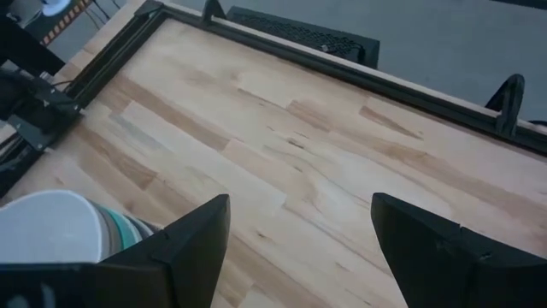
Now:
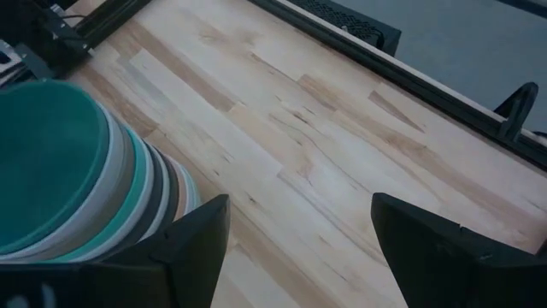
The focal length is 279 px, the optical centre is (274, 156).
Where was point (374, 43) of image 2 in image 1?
[355, 57]
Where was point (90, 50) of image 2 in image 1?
[81, 111]
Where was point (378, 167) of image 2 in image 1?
[382, 181]
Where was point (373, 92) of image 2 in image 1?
[364, 107]
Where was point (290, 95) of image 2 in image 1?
[282, 123]
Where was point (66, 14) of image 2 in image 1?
[55, 81]
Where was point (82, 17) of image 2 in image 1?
[70, 81]
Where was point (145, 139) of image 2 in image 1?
[145, 189]
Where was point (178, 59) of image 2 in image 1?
[167, 105]
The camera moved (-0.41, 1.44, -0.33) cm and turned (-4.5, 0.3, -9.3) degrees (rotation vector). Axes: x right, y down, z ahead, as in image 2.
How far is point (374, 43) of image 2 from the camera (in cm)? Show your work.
In image 1: (355, 57)
Lens distortion: small
With the camera's turn undone = (355, 57) rotated by (4.5, -0.3, 9.3) degrees = (373, 47)
Disparity in y = 47 - 43 = 4 px, too small to triangulate
Depth: about 82.0 cm
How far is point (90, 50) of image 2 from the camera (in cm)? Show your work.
In image 1: (81, 111)
Lens distortion: small
With the camera's turn undone = (81, 111) rotated by (4.5, -0.3, 9.3) degrees = (87, 56)
Disparity in y = 56 - 50 = 6 px, too small to triangulate
Depth: about 61.4 cm
